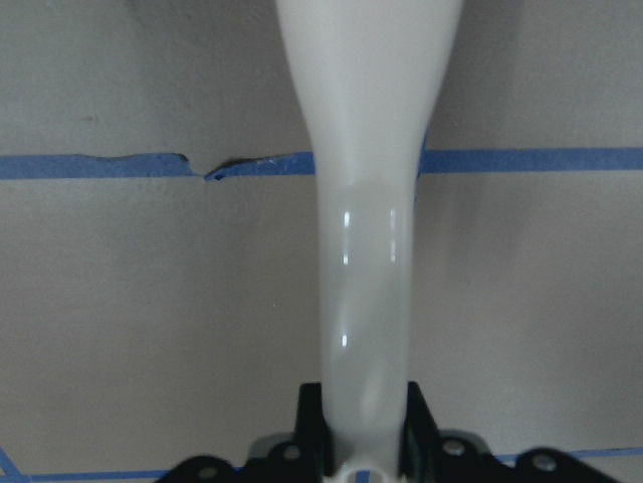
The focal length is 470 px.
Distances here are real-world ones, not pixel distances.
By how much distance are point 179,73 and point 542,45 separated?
120 mm

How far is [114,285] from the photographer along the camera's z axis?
210 mm

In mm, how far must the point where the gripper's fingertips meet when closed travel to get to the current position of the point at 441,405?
142

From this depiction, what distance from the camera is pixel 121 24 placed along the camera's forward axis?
143mm

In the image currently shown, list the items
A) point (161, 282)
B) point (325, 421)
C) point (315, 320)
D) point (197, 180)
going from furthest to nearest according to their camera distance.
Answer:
1. point (315, 320)
2. point (161, 282)
3. point (197, 180)
4. point (325, 421)

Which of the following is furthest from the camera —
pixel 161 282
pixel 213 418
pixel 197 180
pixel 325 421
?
pixel 213 418

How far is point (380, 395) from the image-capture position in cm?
12.5

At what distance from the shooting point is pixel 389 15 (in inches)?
3.77

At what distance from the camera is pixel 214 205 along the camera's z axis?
0.186 metres

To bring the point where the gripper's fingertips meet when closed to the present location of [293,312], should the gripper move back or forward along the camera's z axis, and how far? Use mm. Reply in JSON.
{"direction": "forward", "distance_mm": 66}

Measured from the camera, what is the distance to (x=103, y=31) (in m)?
0.144

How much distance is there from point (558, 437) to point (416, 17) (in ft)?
1.027

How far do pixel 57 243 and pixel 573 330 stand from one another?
0.252m

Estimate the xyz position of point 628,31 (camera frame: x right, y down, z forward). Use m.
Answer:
(0.100, -0.069, 0.152)

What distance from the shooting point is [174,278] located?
20.9 cm

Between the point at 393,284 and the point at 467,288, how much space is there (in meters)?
0.117

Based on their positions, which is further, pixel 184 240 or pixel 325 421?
pixel 184 240

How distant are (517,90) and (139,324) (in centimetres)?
19.4

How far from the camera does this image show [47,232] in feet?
0.626

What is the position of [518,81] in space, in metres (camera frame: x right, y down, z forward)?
(0.068, -0.056, 0.160)

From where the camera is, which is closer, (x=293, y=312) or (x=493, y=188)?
(x=493, y=188)

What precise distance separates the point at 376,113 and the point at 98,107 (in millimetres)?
106

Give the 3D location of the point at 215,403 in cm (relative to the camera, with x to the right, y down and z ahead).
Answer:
(-6.2, 9.3, 27.1)

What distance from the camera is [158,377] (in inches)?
9.97

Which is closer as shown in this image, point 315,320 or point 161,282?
point 161,282

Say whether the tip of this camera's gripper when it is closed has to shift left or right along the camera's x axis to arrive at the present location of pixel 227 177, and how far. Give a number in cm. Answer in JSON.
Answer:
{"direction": "left", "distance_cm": 4.9}

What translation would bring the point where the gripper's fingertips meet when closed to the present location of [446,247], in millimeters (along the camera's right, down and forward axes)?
(42, -56, 45)
